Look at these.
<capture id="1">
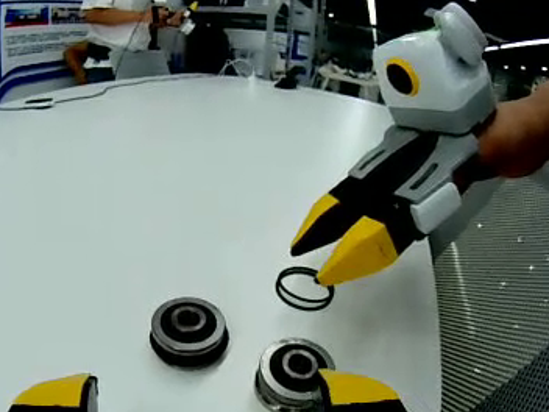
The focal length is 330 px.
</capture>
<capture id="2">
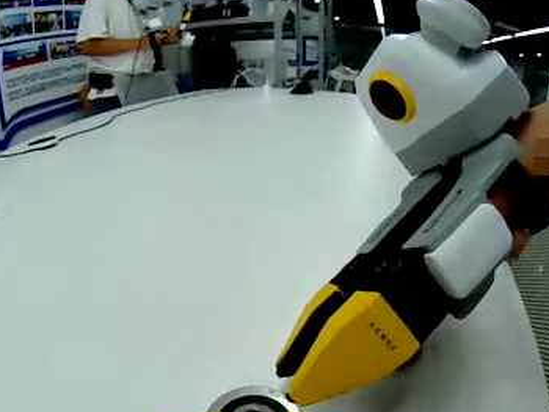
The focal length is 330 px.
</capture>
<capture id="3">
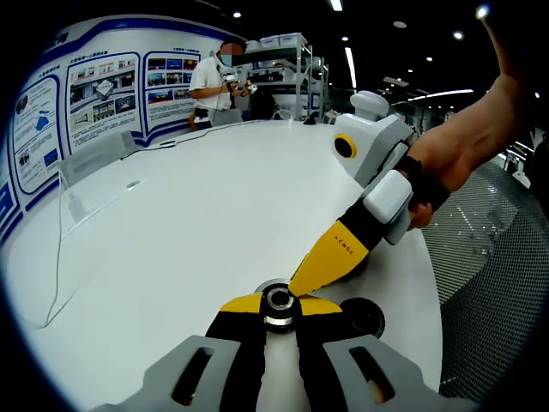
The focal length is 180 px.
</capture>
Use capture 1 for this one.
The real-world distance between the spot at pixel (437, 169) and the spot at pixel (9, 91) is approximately 2483 millimeters.
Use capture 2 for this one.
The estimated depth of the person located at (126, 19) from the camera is 1216 millimeters.
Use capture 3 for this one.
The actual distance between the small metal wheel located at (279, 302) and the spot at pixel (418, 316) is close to 132 millimeters.
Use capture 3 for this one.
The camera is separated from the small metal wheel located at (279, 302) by 115 millimeters.
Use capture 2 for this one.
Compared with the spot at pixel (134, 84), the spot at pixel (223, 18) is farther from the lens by 797 millimeters.
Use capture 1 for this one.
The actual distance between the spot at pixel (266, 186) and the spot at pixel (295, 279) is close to 173 millimeters.
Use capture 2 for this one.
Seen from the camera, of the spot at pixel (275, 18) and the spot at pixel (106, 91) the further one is the spot at pixel (275, 18).
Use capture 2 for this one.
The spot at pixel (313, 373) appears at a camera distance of 101 millimeters.
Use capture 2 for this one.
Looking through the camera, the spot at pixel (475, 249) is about 94 millimeters away.
